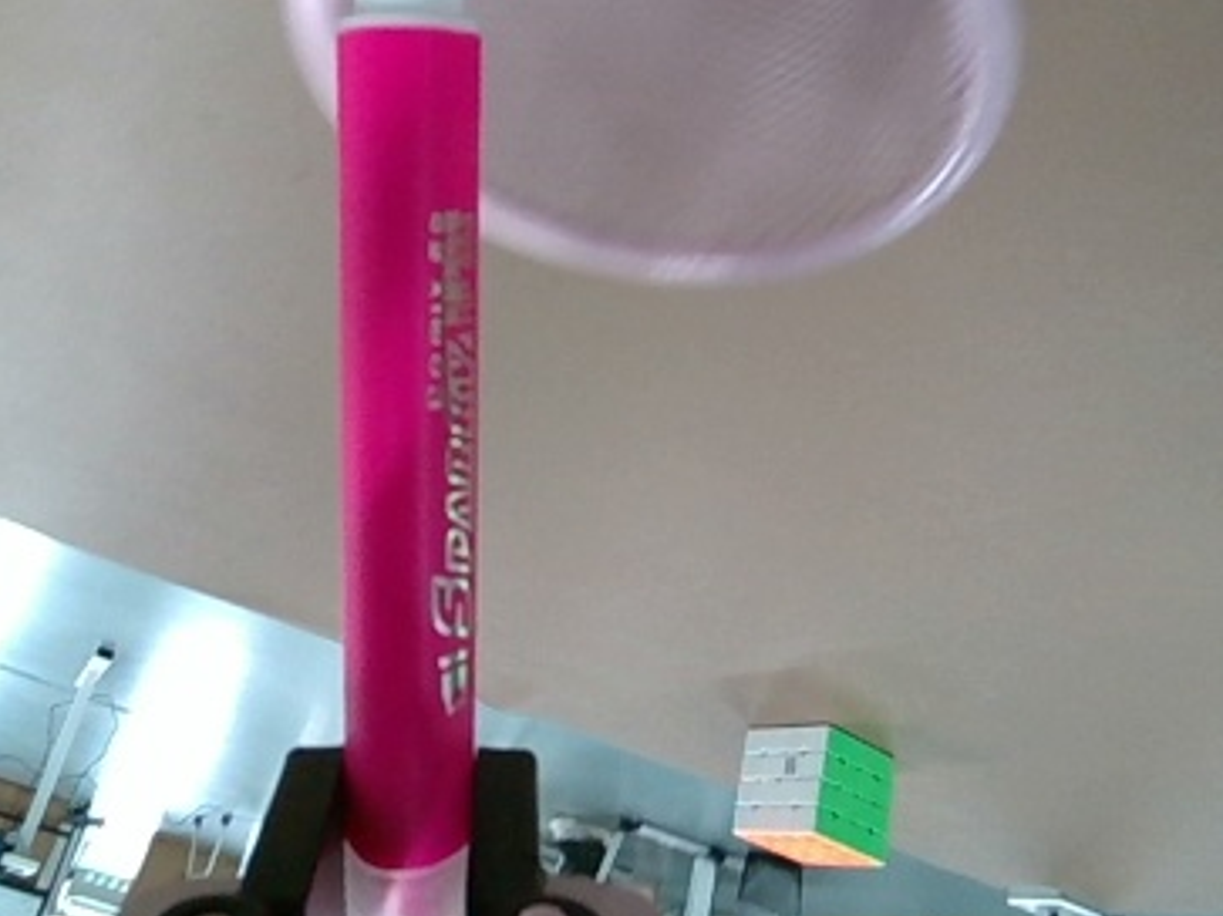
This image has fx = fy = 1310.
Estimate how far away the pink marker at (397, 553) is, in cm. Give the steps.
Real size ≈ 1.3 cm
Opposite edges: (348, 553), (473, 553)
Size in pixels = 473 - 348 = 125 px
Distance = focal length · real size / size in pixels = 1310 · 1.3 / 125 = 13.6 cm
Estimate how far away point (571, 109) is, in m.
0.194
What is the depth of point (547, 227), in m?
0.195
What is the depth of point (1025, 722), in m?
0.635
